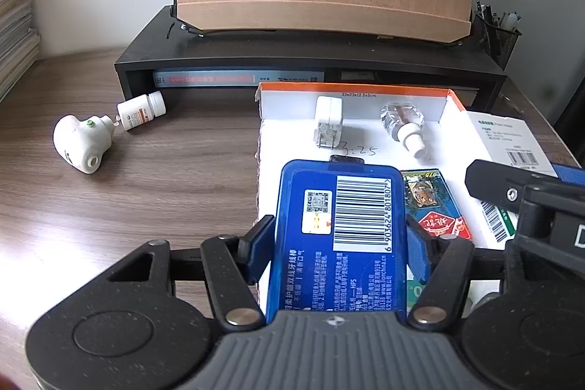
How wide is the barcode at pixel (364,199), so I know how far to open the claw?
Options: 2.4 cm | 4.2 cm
2.4 cm

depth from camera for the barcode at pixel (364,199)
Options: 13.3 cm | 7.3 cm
13.3 cm

